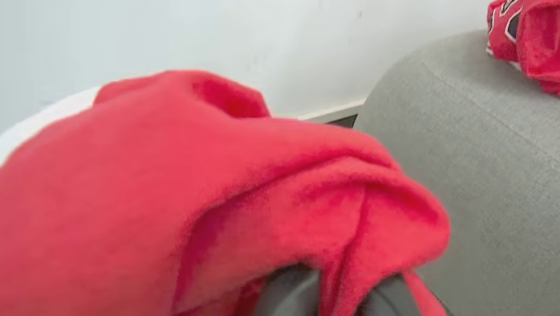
Question: Where along the depth axis is the point at 349,66, counting from the camera? Round it. Reply in plain English.
Answer: The point at 349,66 sits about 74 centimetres away.

Question: Tell me the distance from the viewpoint to the point at 480,138. Round it. Reply in plain English.
Answer: Looks like 37 centimetres.

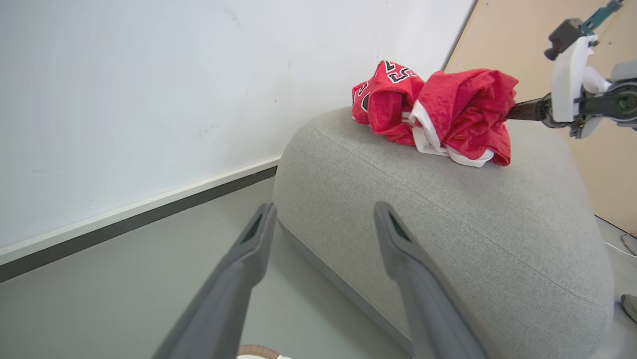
Question: Where along the depth axis is the seat located at 448,224, counting from the camera? Round it. Reply in plain English.
Answer: The seat located at 448,224 sits about 33 centimetres away.

Question: Tell me the distance from the viewpoint to the clothing located at 448,109. Round it. Reply in plain English.
Answer: Looks like 32 centimetres.

